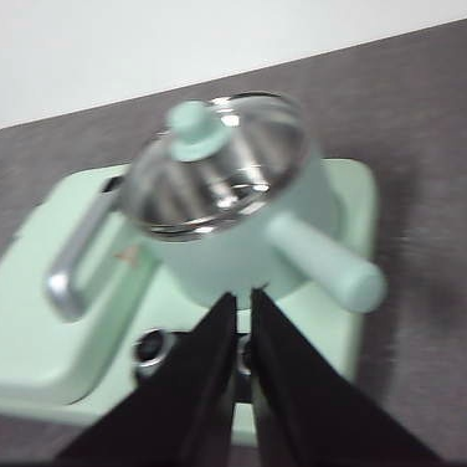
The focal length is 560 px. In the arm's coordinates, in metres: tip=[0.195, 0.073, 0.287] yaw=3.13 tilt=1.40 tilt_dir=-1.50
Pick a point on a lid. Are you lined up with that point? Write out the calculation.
Lid: at (232, 152)
Where the gripper would land if lowered vertically: below the picture
Gap right in the picture ≈ -0.057 m
Gap up in the picture ≈ 0.281 m
Picture right, in the arm's axes = (cos(yaw), sin(yaw)) = (cos(3.13), sin(3.13)) = (-1.000, 0.012)
Picture up, in the arm's axes = (-sin(yaw), cos(yaw)) = (-0.012, -1.000)
Move = gap right * picture right + gap up * picture up = -0.057 * (-1.000, 0.012) + 0.281 * (-0.012, -1.000) = (0.054, -0.282) m
New position = tip + move = (0.195, 0.073) + (0.054, -0.282) = (0.249, -0.209) m
Length of the move = sqrt(0.054^2 + (-0.282)^2) = 0.287 m
Lined up (within 0.02 m)? 0.287 >= 0.02, so no
